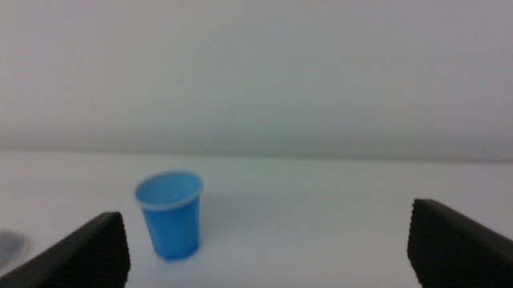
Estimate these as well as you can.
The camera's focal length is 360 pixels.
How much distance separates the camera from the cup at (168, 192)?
roughly 390 millimeters

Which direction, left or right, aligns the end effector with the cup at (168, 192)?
left

